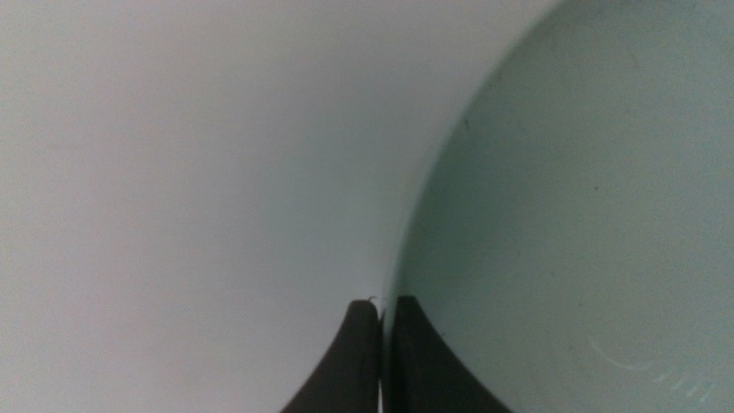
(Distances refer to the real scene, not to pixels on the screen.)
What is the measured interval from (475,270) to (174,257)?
130 millimetres

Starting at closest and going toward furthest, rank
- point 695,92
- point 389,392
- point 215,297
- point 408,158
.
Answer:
point 389,392 < point 695,92 < point 215,297 < point 408,158

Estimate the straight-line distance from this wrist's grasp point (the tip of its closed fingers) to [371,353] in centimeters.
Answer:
2.7

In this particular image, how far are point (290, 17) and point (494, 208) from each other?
0.14 m

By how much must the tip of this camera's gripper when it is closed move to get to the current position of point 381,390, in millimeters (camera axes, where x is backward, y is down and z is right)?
(8, 8, -1)

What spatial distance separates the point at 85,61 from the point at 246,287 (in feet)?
0.35

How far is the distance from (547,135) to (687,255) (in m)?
0.06

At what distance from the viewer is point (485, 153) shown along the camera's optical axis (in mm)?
116

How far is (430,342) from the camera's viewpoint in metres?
0.10

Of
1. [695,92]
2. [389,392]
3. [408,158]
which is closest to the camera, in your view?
[389,392]

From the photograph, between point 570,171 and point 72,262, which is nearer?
point 570,171

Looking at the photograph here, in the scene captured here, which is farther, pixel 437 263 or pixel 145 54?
pixel 145 54

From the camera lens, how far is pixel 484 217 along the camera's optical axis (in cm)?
12.6

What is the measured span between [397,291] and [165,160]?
122 millimetres

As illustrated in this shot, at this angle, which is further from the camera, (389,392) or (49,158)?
(49,158)

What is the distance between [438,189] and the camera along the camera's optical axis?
11.6cm

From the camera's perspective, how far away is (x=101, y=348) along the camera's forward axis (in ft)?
0.67

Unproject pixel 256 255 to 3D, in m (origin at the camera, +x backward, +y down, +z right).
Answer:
(-0.220, 0.021, -0.047)

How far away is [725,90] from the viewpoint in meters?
0.13

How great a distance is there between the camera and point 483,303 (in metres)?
0.13

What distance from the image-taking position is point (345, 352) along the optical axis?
9.2 cm

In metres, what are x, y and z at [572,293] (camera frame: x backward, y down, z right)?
(-0.140, 0.023, 0.055)

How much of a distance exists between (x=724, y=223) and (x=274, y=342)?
0.567 ft

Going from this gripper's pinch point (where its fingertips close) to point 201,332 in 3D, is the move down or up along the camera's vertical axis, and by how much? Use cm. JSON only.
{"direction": "down", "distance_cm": 2.1}

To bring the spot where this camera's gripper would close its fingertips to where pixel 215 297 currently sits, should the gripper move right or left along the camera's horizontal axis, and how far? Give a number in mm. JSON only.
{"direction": "left", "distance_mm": 68}

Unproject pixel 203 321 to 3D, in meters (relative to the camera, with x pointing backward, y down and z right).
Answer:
(-0.218, 0.048, -0.068)

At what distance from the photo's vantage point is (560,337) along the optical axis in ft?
0.46
